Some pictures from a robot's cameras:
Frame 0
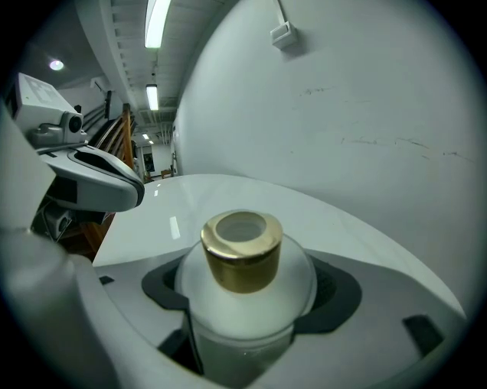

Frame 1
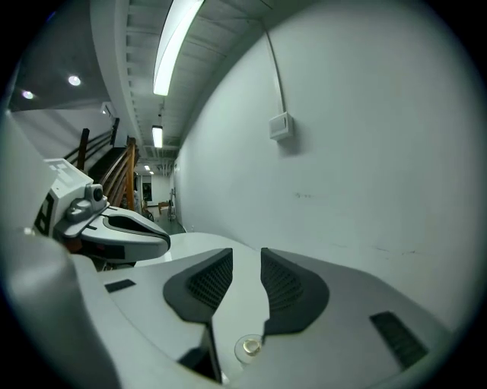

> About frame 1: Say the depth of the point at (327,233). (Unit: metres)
Around 0.308 meters
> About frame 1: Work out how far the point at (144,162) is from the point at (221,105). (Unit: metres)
Around 4.537 meters
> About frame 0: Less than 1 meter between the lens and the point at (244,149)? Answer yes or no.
Yes
